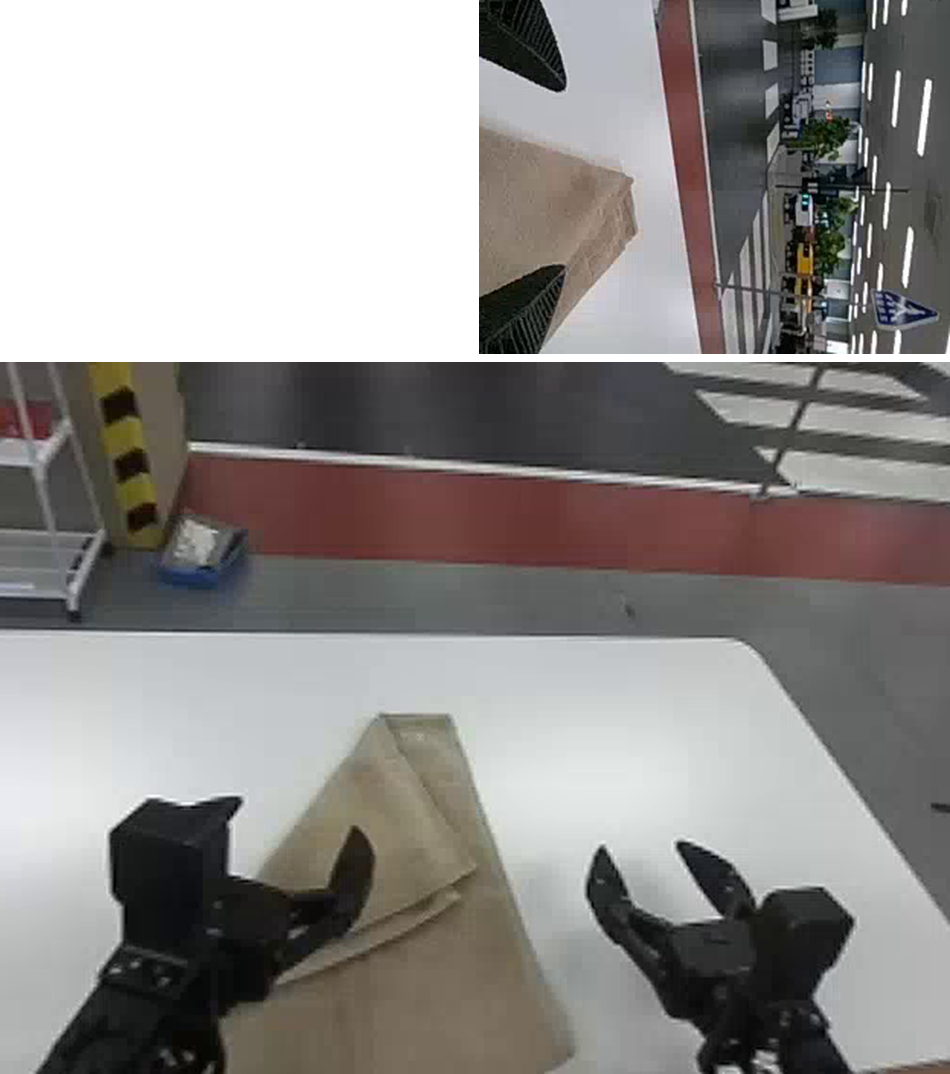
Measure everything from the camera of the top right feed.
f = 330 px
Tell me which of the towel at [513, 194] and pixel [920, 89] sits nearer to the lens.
towel at [513, 194]
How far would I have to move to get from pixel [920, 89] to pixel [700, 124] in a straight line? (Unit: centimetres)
484.8
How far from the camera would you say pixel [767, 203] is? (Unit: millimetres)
6667
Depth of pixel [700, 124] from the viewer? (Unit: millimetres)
3118
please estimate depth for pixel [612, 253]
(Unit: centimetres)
41.3
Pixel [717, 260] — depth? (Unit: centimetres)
372.7
